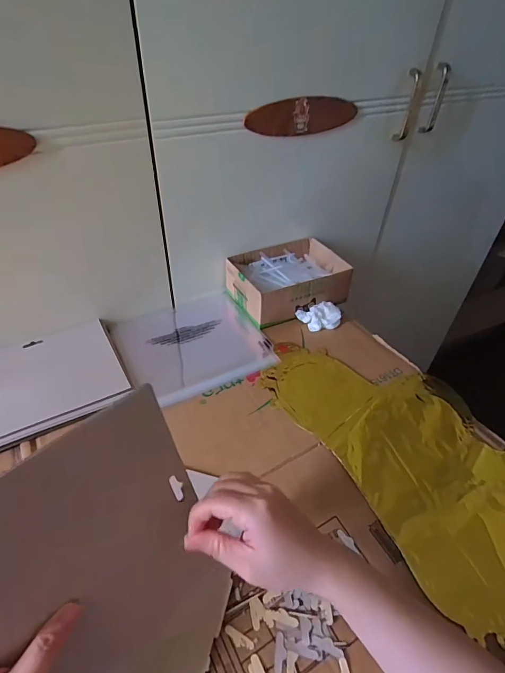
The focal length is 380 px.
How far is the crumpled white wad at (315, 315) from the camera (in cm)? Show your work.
Edges: (297, 318), (341, 311)
Real size ~ 7.4 cm
Size in the image = sqrt((341 - 297)**2 + (318 - 311)**2) = 45 px
Distance from the camera = focal length * real size / size in the image = 380 * 7.4 / 45 = 62.5 cm
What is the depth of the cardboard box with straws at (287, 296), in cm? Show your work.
Edges: (230, 297), (350, 265)
Real size ~ 21.7 cm
Size in the image = sqrt((350 - 230)**2 + (297 - 265)**2) = 124 px
Distance from the camera = focal length * real size / size in the image = 380 * 21.7 / 124 = 66.5 cm
